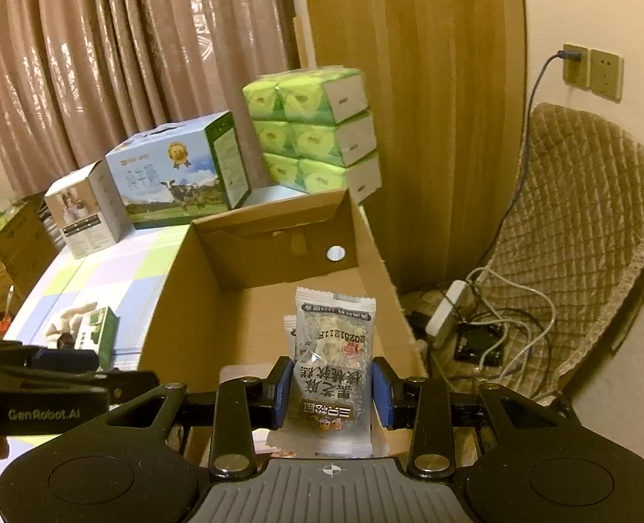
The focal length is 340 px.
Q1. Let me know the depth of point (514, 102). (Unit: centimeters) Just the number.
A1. 67.2

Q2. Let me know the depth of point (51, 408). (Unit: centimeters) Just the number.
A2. 9.4

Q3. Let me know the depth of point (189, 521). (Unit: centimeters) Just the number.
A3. 3.9

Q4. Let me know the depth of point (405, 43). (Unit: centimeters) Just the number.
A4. 59.4

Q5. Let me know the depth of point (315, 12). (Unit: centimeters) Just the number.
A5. 55.0

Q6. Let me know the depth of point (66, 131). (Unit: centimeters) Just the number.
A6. 128.5

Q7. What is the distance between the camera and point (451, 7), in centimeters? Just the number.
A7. 54.0

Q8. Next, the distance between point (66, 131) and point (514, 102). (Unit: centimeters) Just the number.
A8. 188.2

